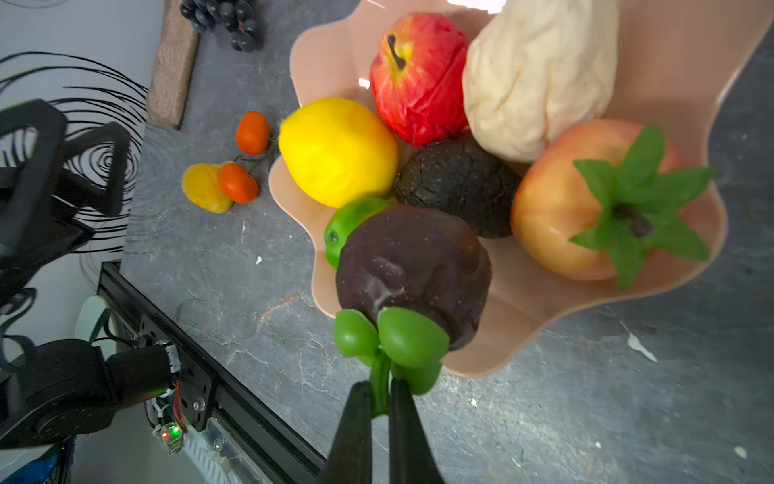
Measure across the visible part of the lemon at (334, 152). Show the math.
True size: about 7.2 cm
Endpoints: (287, 164), (394, 137)
Size in pixels = sqrt((394 - 287)^2 + (164 - 137)^2) = 110 px
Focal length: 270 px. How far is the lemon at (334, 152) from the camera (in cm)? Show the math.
Depth = focal length * true size / size in pixels = 270 * 7.2 / 110 = 17.7 cm
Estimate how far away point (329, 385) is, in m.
0.255
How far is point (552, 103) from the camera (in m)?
0.109
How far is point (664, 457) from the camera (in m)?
0.145
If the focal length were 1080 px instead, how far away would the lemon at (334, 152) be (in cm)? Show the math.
Depth = focal length * true size / size in pixels = 1080 * 7.2 / 110 = 70.7 cm
